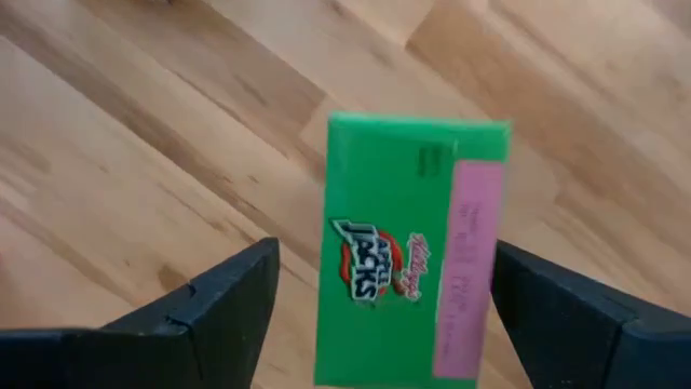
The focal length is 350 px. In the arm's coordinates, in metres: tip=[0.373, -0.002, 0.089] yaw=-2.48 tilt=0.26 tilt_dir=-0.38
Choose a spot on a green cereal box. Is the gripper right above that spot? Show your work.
Green cereal box: at (416, 168)
Where the gripper would land: (386, 253)
Gap right in the image ≈ 0.008 m
Gap up in the image ≈ 0.028 m
Image right, in the arm's axes = (cos(yaw), sin(yaw)) = (cos(-2.48), sin(-2.48)) = (-0.789, -0.614)
Image up, in the arm's axes = (-sin(yaw), cos(yaw)) = (0.614, -0.789)
Move = gap right × image right + gap up × image up = 0.008 × (-0.789, -0.614) + 0.028 × (0.614, -0.789) = (0.011, -0.027) m
Goal = tip + move = (0.373, -0.002) + (0.011, -0.027) = (0.384, -0.029) m
Length of the move = √(0.011² + (-0.027)²) = 0.029 m
Lined up (within 0.02 m)? 0.029 ≥ 0.02, so no
